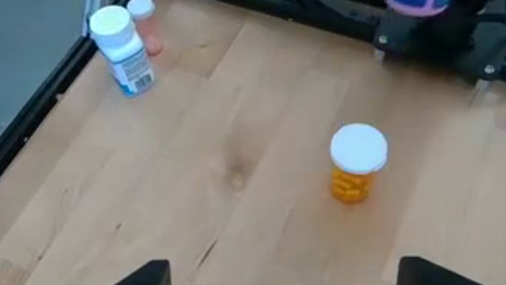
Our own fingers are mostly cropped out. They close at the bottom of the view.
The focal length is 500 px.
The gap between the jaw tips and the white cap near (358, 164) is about 30.3 centimeters.
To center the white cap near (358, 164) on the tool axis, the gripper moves 8.1 centimeters right and 5.9 centimeters down.
